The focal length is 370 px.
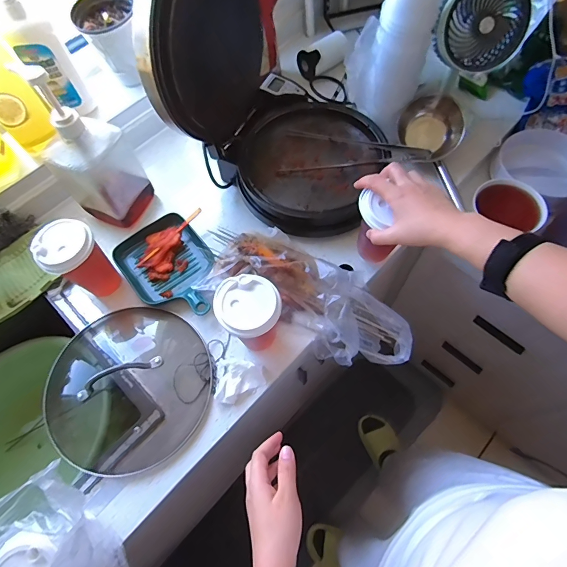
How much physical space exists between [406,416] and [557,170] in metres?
0.899

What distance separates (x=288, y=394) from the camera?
4.326ft

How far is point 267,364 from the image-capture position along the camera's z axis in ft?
1.991

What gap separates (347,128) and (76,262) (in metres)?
0.555

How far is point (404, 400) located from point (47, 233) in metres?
1.217

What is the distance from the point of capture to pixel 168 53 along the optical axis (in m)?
0.513

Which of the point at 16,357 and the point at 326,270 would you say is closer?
the point at 326,270

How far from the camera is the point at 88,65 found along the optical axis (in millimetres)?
716

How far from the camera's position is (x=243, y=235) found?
0.666 metres

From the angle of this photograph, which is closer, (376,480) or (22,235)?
(22,235)

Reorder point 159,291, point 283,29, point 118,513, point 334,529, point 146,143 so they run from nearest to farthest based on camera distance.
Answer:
1. point 118,513
2. point 159,291
3. point 146,143
4. point 283,29
5. point 334,529

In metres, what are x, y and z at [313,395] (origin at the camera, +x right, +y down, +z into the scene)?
(0.106, 0.404, 1.341)

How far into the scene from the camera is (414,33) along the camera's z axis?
60.3 cm

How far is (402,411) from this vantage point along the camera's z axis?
4.361 feet

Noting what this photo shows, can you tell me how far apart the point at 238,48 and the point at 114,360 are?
23.03 inches

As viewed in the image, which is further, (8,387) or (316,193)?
(8,387)

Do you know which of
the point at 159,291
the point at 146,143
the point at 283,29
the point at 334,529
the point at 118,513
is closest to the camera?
the point at 118,513

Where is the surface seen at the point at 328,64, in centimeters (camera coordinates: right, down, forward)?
(10.5, -50.8, 86.6)

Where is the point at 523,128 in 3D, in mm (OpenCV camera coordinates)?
(522, -339, 813)

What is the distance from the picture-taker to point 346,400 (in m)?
1.351

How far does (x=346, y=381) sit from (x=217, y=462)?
51.8 cm

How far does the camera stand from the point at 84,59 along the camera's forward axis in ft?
2.314

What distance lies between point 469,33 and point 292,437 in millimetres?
1192
